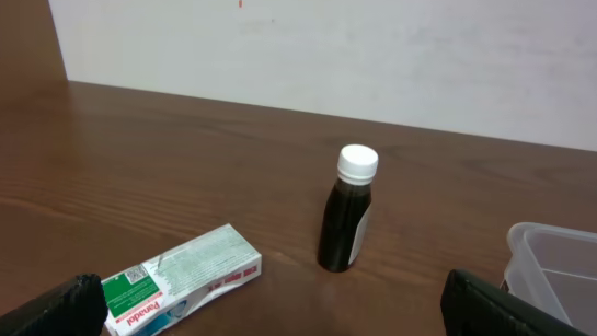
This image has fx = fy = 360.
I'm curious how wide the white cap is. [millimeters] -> 29
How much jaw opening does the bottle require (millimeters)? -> 34
